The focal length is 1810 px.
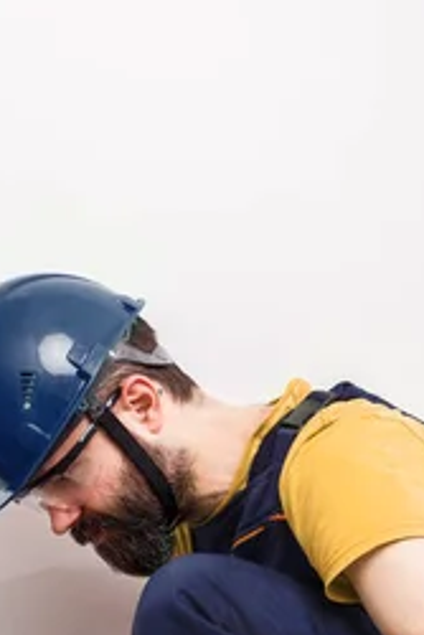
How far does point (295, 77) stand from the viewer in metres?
2.52

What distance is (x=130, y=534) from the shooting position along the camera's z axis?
6.89ft

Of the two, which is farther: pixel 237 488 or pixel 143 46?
pixel 143 46

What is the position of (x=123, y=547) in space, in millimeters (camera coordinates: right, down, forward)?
(-105, 271, 2128)

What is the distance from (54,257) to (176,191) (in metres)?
0.19

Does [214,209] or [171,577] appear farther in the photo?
[214,209]

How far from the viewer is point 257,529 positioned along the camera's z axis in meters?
2.02

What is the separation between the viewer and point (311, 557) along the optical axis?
1869mm

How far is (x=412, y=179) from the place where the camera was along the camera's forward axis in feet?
8.31

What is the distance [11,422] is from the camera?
2.01 m

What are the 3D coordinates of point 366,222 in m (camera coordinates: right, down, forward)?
(0.21, -0.13, 2.51)

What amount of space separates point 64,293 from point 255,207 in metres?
0.48

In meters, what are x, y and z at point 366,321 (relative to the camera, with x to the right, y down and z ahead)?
(0.21, 0.01, 2.49)

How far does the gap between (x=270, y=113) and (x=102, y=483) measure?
0.68m

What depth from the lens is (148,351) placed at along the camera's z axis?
211 cm

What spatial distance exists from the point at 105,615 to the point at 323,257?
57 cm

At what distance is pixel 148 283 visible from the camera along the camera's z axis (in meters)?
2.43

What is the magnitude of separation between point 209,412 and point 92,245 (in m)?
0.42

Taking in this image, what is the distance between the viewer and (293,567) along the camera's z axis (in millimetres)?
2030
